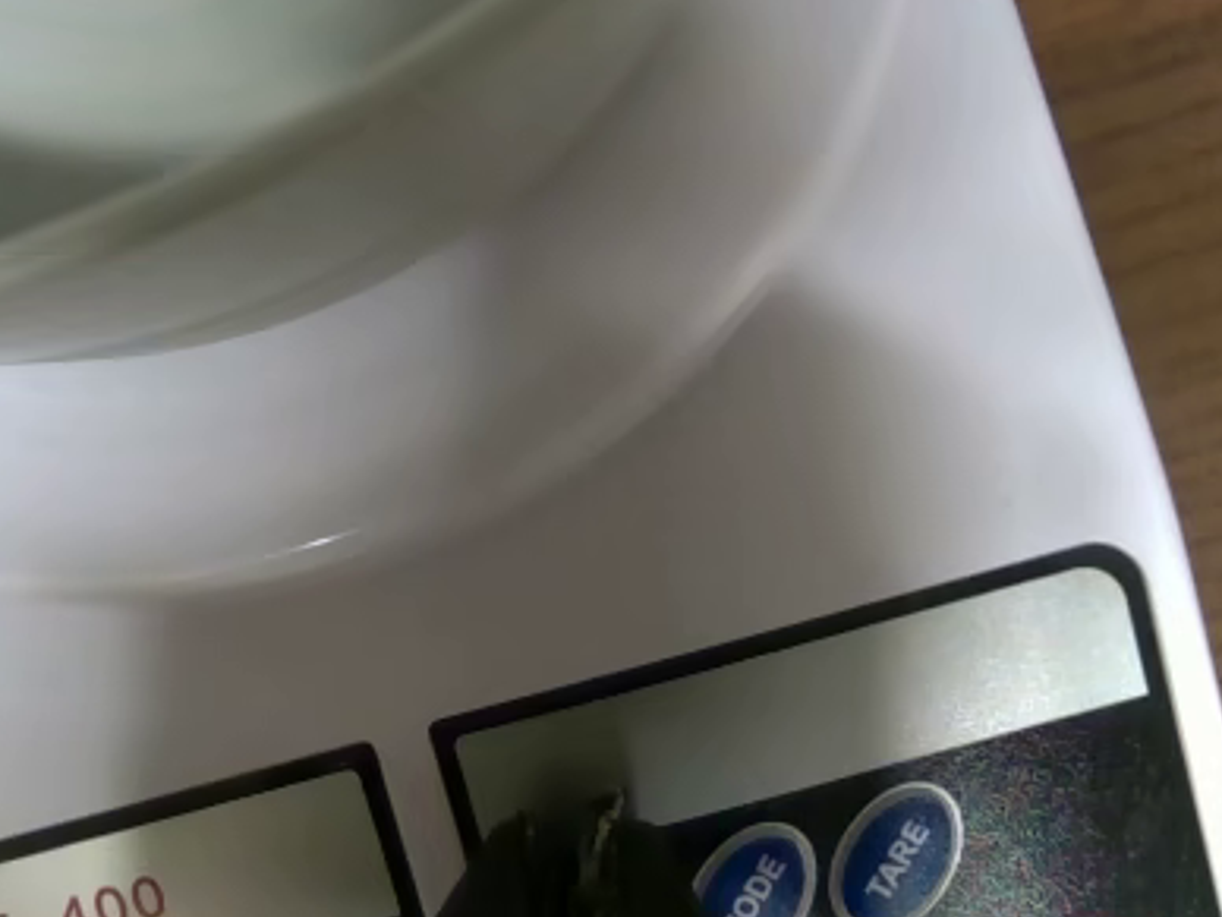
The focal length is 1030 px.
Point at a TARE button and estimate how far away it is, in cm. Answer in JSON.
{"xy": [905, 833], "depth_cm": 9.7}
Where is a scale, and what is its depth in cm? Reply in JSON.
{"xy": [45, 830], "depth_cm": 9.6}
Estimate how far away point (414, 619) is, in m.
0.096
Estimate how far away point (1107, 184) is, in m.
0.119
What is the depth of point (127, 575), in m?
0.094
